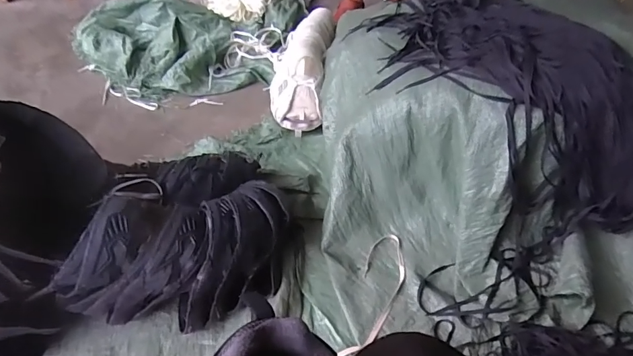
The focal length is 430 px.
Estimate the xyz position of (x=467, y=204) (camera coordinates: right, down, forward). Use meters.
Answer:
(0.284, 0.049, 0.796)

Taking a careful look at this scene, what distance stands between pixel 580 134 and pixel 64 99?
133.7cm

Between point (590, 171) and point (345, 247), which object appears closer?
point (590, 171)

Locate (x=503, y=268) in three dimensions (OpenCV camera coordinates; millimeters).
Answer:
(365, 176, 829)

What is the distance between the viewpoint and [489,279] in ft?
2.69

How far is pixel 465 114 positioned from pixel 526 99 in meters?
0.10

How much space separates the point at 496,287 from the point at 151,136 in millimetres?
930

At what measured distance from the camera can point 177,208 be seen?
28.58 inches

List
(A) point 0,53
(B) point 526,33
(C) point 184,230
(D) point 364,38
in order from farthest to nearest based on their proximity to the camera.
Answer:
(A) point 0,53 → (D) point 364,38 → (B) point 526,33 → (C) point 184,230

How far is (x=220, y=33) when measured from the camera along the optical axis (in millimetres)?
1513

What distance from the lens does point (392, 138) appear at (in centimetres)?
82.9

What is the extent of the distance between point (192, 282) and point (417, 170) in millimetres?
483

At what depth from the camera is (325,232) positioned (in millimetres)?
874

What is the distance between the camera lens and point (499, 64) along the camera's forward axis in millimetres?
756

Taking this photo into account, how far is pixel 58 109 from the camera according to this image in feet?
4.05

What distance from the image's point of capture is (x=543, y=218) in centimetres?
85.1

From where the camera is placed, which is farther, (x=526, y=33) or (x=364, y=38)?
(x=364, y=38)

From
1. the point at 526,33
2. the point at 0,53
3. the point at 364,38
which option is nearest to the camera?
the point at 526,33

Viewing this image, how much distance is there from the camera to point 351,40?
0.91 metres

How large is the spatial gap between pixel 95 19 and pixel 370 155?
1.22m

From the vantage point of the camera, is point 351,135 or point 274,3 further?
point 274,3

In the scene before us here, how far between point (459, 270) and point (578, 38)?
18.79 inches

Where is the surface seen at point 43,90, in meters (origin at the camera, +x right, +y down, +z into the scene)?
(-0.841, -0.269, 1.314)
